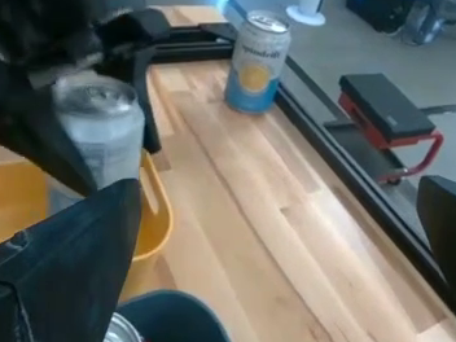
- To move the view from the silver can located at 101,117 over to the pale blue-white can located at 262,44, should the frame pan right or left?
- Right
- When painting this scene from back to front, would the pale blue-white can located at 262,44 be painted after the silver can located at 101,117?
- No
- Tap the silver can located at 101,117 on its left side, camera view. Does the silver can located at 101,117 end up closer or farther, relative to the pale blue-white can located at 262,44?
- Closer
- Suppose the pale blue-white can located at 262,44 and the silver can located at 101,117 were shifted, keeping their distances from the camera, so it looked straight through both. Which would be at the back, the silver can located at 101,117 or the pale blue-white can located at 262,44?
- The pale blue-white can
